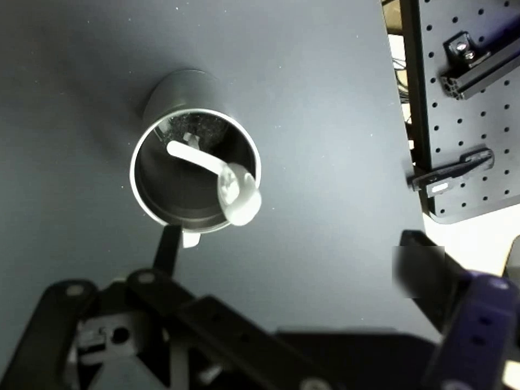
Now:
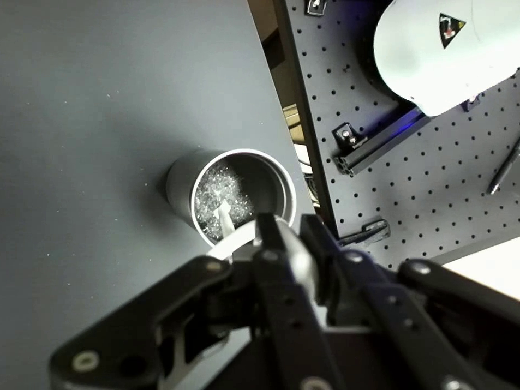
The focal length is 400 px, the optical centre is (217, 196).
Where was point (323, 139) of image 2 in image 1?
[431, 54]
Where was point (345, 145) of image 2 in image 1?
[457, 61]
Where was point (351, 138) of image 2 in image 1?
[467, 52]
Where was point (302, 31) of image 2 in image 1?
out of view
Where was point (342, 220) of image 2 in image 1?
[438, 149]
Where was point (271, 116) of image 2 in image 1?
[369, 26]
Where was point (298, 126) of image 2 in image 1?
[397, 32]
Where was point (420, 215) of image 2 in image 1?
out of view
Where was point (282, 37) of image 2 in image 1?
out of view
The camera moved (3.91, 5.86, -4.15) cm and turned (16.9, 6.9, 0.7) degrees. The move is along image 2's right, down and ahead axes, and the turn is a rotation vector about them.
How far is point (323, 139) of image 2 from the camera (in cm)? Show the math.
In image 1: (431, 54)
Lens distortion: small
Without the rotation = (431, 54) rotated by (-16.9, -6.9, -0.7) degrees = (362, 180)
Disparity in y = 180 - 139 = 41 px
Pixels from centre = 180 - 196 = -16 px
Depth = (focal length * move down - pixels from centre * move ahead) / disparity = (400 * 5.86 - (-16) * (-4.15)) / 41 = (2344 - 66.4) / 41 = 2277.6 / 41 = 55.6 cm
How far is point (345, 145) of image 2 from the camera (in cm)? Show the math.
In image 1: (457, 61)
Lens distortion: small
Without the rotation = (457, 61) rotated by (-16.9, -6.9, -0.7) degrees = (385, 186)
Disparity in y = 186 - 145 = 41 px
Pixels from centre = 186 - 196 = -10 px
Depth = (focal length * move down - pixels from centre * move ahead) / disparity = (400 * 5.86 - (-10) * (-4.15)) / 41 = (2344 - 41.5) / 41 = 2302.5 / 41 = 56.2 cm
